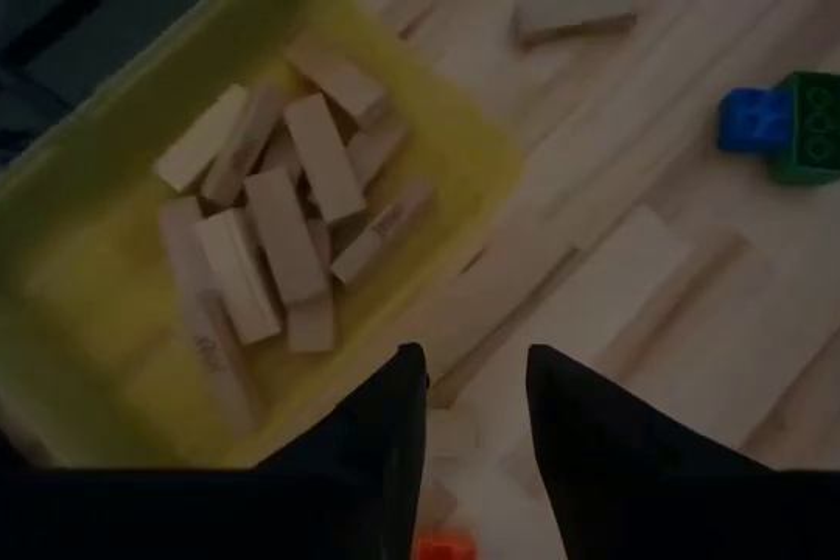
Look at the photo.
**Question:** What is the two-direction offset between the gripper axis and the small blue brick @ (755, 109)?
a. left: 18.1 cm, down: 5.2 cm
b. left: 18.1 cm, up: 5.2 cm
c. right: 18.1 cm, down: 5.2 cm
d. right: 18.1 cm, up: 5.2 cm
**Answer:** d

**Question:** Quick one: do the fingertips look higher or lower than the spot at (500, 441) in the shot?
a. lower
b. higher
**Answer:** b

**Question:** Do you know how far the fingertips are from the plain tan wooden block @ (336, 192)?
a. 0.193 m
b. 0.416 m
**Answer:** a

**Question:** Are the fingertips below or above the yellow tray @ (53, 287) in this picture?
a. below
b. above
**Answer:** a

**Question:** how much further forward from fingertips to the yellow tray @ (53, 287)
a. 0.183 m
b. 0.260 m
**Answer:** a

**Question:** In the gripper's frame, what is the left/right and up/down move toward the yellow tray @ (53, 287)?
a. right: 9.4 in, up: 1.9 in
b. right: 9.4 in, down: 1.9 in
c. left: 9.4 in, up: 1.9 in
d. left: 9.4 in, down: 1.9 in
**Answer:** d

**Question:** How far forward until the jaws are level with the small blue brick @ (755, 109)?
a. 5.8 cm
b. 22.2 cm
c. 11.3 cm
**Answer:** b

